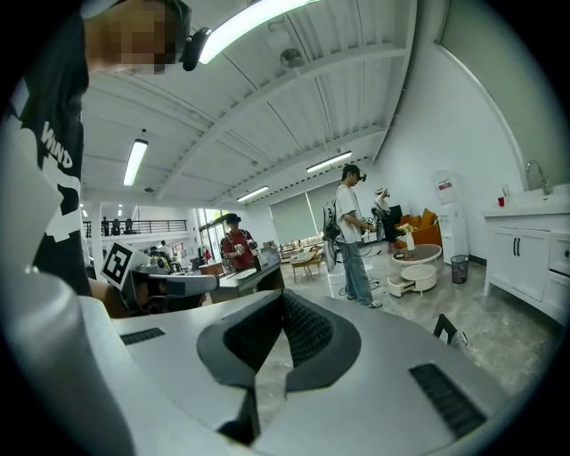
1. I'm checking: the point at (x=358, y=147) further than 20 ft from the camera?
no
2. please estimate depth for the point at (x=305, y=240)
Roughly is fine.
16 ft
3. How much distance separates the camera from the point at (x=175, y=174)? Roughly is fine.
7 ft
4. In terms of distance to the camera, which is greater: the point at (x=283, y=254) or the point at (x=239, y=128)?
the point at (x=283, y=254)
5. Which sits closer to the camera, the point at (x=378, y=155) or the point at (x=196, y=162), in this frame?
the point at (x=196, y=162)
